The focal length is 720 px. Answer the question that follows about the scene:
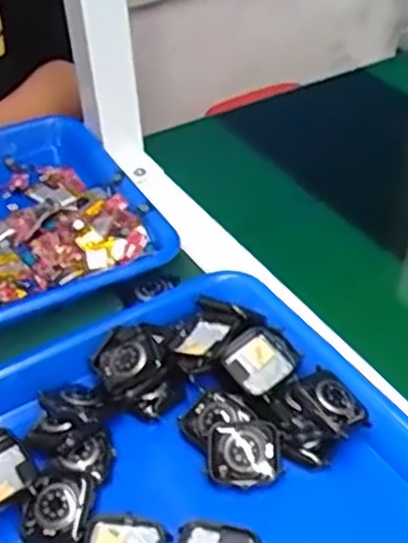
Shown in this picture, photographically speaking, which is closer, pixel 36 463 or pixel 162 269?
pixel 36 463

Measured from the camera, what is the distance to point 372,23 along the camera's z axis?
1408 mm

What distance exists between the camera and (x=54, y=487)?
39.6cm

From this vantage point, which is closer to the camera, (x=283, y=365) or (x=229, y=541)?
(x=229, y=541)

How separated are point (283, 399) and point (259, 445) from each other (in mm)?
33

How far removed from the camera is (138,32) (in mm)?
1157

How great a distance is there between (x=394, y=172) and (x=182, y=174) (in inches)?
11.28

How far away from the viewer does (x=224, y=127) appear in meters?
0.772

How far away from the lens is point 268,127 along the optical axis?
2.634ft

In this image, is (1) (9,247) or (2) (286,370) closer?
(2) (286,370)

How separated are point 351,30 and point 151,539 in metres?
1.198

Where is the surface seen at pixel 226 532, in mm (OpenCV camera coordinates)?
(12, 142, 382)

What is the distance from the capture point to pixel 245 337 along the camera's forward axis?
450mm

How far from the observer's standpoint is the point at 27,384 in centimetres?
45.7

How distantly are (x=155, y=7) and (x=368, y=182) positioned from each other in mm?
475

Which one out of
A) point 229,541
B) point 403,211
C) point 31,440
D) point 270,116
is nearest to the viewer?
point 229,541

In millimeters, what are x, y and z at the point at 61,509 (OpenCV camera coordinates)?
(-77, 130, 388)

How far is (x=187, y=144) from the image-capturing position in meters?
0.769

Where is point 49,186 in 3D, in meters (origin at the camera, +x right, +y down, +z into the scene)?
(-0.130, -0.071, 0.617)

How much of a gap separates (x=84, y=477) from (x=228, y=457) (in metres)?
0.082

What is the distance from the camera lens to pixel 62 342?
46.6 centimetres

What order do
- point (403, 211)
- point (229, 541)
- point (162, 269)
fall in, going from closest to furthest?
point (229, 541) → point (162, 269) → point (403, 211)

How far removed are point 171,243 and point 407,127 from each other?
18.11 inches
